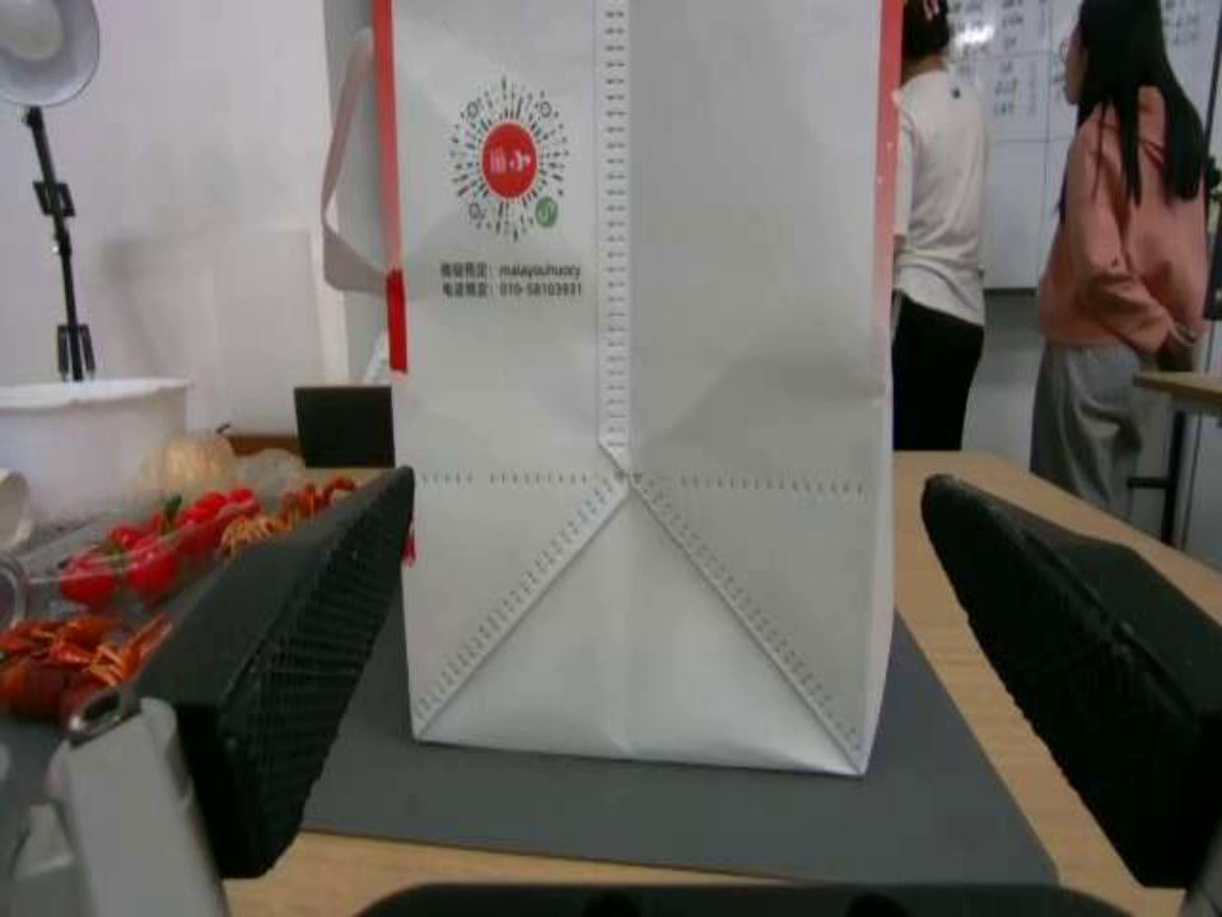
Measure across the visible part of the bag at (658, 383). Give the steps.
Real span: about 18.9 cm
Opposite edges: (393, 379), (888, 387)
Span in the image = sqrt((888 - 393)^2 + (387 - 379)^2) = 495 px
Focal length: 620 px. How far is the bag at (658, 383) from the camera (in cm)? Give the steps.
Distance = focal length * real span / span in the image = 620 * 18.9 / 495 = 23.7 cm
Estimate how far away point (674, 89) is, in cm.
22.0
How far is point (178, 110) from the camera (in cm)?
84.3
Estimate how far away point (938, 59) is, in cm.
169.3
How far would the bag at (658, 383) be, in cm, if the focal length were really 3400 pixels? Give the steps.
Distance = focal length * real span / span in the image = 3400 * 18.9 / 495 = 129.8 cm
